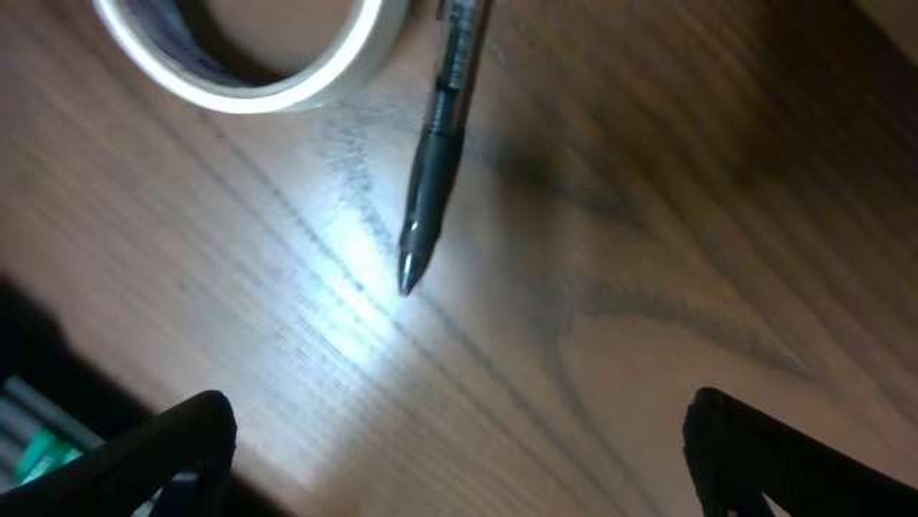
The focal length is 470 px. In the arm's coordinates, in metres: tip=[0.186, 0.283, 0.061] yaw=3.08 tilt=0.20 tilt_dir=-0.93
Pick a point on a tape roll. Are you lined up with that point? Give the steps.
Tape roll: at (154, 28)
Going straight down, the gripper lands at: (483, 298)
Gap right in the image: about -0.101 m
Gap up in the image: about 0.088 m
Image right, in the arm's axes = (cos(yaw), sin(yaw)) = (cos(3.08), sin(3.08)) = (-0.998, 0.062)
Image up, in the arm's axes = (-sin(yaw), cos(yaw)) = (-0.062, -0.998)
Move = gap right * image right + gap up * image up = -0.101 * (-0.998, 0.062) + 0.088 * (-0.062, -0.998) = (0.095, -0.094) m
New position = tip + move = (0.186, 0.283) + (0.095, -0.094) = (0.281, 0.189) m
Distance to move = sqrt(0.095^2 + (-0.094)^2) = 0.134 m
Lined up (within 0.02 m)? 0.134 >= 0.02, so no
